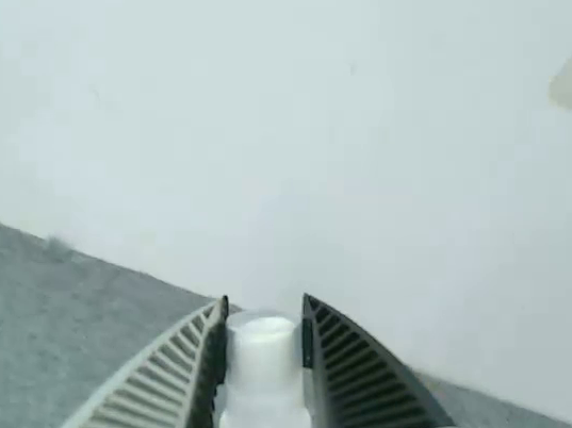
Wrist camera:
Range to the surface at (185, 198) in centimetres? 57.1 cm
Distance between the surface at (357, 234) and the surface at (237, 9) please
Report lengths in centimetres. 27.8 cm
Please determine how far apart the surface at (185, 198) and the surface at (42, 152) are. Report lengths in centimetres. 17.2 cm
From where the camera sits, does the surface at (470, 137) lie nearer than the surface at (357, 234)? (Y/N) Y
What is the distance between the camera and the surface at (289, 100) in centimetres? 49.7 cm
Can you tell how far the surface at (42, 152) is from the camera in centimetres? 56.5 cm
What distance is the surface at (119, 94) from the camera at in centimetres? 51.7 cm
